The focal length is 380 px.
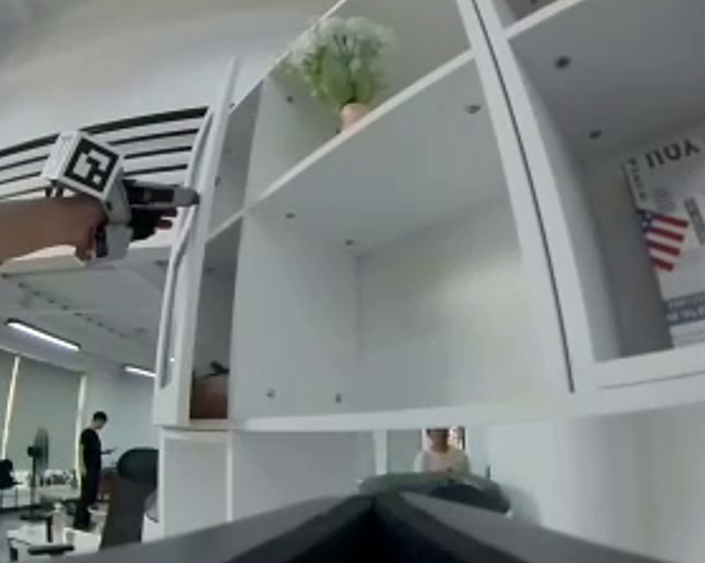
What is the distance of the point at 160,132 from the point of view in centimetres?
291.8

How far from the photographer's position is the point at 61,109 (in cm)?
303.9

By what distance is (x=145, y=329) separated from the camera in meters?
4.374

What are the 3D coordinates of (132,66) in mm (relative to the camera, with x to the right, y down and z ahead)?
(-2086, -2040, 3129)

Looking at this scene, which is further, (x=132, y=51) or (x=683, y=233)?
(x=132, y=51)

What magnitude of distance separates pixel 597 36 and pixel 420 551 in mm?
408

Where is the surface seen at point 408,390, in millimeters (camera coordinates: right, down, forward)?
(86, 169, 572)

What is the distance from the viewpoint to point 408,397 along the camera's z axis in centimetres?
56.9

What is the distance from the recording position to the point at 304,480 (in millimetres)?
499

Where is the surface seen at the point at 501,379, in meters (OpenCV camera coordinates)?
(0.196, 0.129, 0.468)

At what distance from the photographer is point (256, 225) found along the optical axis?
22.57 inches

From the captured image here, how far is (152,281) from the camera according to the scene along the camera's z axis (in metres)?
3.029

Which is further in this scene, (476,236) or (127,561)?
(476,236)

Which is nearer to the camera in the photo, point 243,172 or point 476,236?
point 476,236

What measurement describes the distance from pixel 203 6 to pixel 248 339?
13.750 ft

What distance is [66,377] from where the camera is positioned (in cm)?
527.0

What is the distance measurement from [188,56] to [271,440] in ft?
12.376

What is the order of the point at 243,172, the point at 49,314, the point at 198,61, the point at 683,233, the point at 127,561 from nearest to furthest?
1. the point at 127,561
2. the point at 683,233
3. the point at 243,172
4. the point at 198,61
5. the point at 49,314

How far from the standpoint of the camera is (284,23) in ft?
10.498

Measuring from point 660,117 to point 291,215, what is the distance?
0.513 m

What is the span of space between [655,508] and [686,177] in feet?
2.134

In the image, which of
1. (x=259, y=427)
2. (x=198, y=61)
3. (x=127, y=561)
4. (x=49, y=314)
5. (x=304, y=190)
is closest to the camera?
(x=127, y=561)

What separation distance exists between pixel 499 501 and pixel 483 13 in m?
1.312
